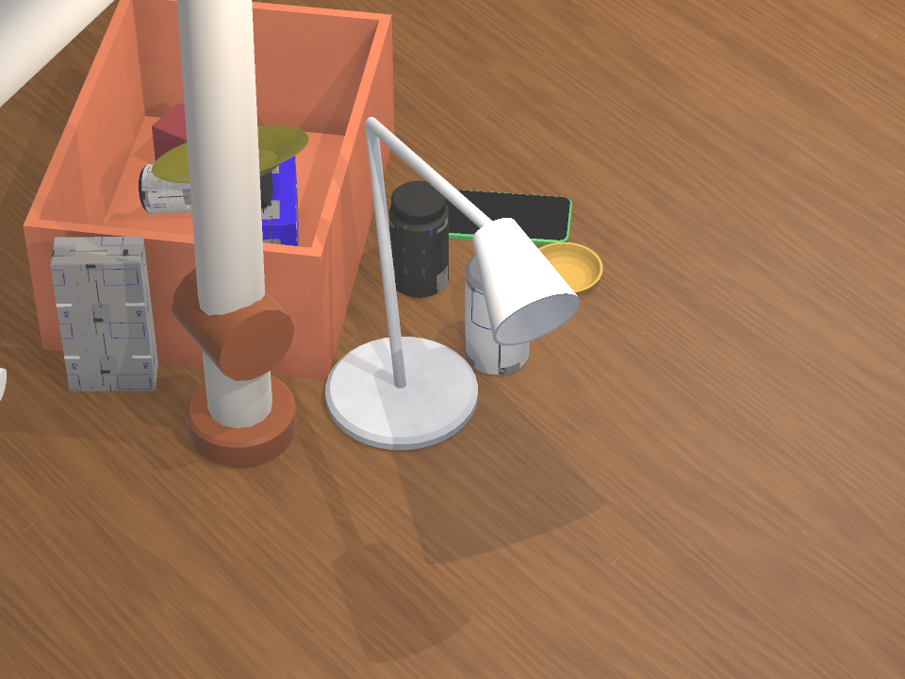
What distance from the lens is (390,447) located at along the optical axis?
8.014 ft

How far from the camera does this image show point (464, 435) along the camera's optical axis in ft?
8.090

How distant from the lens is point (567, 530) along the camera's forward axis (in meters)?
2.374

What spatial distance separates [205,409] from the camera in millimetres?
2443

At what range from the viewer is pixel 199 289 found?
2.320 meters

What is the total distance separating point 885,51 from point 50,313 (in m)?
1.055

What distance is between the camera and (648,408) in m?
2.492

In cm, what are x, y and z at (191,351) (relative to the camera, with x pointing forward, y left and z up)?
(252.3, 26.7, -1.2)

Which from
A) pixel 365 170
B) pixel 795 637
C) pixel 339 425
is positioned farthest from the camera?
pixel 365 170

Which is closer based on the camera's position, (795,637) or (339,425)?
(795,637)

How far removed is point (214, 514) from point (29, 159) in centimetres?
59.1

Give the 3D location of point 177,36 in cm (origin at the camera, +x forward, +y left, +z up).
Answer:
(274.1, 30.6, 33.7)

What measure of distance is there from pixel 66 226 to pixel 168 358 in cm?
18.7

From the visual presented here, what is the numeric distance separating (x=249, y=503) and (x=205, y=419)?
9.9 cm

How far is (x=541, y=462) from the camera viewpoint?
2439 mm

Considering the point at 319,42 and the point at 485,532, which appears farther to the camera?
the point at 319,42

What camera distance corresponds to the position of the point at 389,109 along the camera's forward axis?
2.750m
